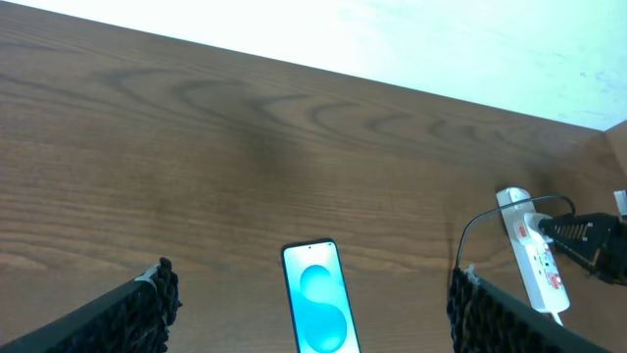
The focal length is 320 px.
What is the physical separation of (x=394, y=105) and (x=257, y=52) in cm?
26.5

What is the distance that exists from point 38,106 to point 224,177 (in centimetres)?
23.8

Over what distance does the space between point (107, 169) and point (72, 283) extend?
13.3 centimetres

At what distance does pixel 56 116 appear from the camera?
1.271ft

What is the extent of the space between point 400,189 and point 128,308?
479 millimetres

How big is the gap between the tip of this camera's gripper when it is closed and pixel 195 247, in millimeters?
321

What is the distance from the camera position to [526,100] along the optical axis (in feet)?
2.264

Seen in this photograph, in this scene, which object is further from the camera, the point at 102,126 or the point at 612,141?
the point at 612,141

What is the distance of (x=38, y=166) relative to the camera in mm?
359

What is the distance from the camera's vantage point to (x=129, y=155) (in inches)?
15.66

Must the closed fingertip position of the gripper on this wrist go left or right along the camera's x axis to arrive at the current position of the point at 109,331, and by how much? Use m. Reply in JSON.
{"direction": "left", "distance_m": 0.043}

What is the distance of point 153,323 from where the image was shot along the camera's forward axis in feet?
0.279

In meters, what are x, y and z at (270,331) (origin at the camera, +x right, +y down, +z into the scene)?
(-0.052, 0.179, 0.367)

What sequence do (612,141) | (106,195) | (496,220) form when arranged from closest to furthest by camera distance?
(106,195), (496,220), (612,141)

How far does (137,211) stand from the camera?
37.4cm

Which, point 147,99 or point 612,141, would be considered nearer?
point 147,99

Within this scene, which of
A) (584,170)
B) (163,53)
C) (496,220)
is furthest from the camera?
(584,170)

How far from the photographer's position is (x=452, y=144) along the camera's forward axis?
0.607 meters

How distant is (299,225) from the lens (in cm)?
43.4

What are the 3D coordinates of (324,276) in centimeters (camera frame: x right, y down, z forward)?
(1.1, 12.7, 40.7)

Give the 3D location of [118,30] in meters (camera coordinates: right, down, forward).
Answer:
(-0.293, -0.216, 0.467)

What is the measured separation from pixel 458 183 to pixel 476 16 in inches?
10.79

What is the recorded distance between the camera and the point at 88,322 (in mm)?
62

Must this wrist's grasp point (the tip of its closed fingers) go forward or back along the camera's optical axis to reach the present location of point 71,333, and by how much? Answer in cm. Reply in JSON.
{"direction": "back", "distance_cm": 3.7}

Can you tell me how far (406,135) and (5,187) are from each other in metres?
0.556

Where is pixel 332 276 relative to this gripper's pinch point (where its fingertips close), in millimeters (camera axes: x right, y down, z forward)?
(22, 94, 315)

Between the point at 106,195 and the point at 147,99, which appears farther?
the point at 147,99
